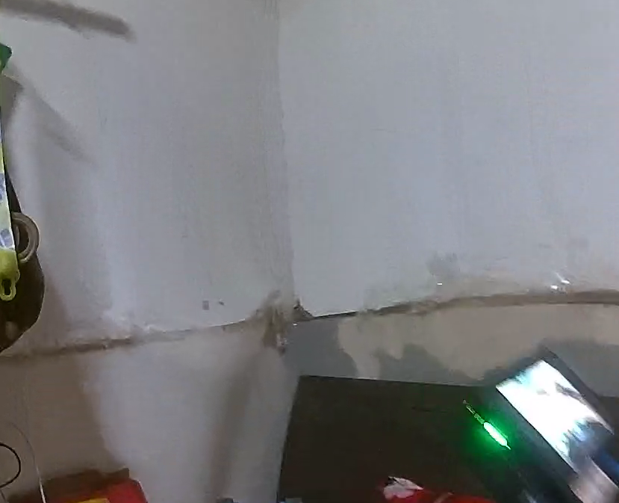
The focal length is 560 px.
- Which object has the greater depth, the point at (384,220) or the point at (131,302)?
- In terms of distance to the camera, between the point at (384,220) and the point at (131,302) the larger belongs to the point at (384,220).
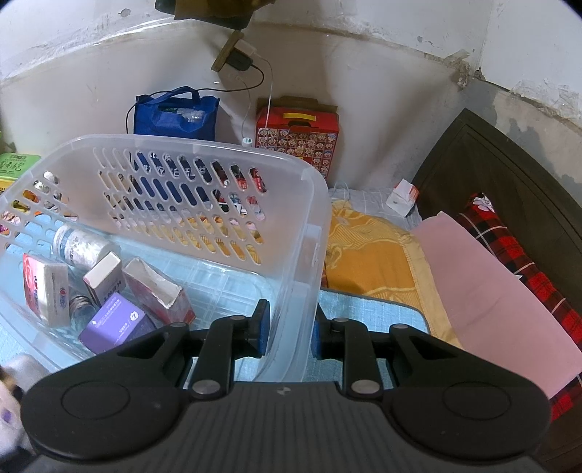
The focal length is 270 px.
- Which object has the greater depth, the point at (247,124) or the point at (195,350)?
- In terms of distance to the camera, between the point at (247,124) and the point at (195,350) the larger belongs to the point at (247,124).
